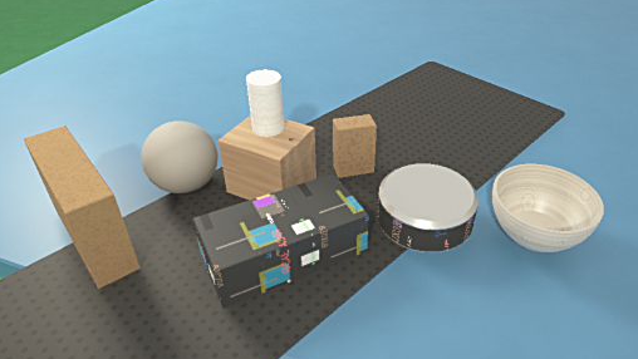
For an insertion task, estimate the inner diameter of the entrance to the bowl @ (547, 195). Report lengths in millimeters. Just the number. 82
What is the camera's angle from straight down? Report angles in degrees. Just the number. 51
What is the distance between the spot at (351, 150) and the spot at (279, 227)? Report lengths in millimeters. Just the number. 129
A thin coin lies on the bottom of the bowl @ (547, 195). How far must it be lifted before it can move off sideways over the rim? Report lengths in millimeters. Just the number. 38
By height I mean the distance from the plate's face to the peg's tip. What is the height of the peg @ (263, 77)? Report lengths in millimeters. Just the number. 51
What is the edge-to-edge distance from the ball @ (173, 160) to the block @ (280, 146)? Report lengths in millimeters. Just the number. 8
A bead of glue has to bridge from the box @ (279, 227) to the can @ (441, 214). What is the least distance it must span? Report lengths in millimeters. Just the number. 22
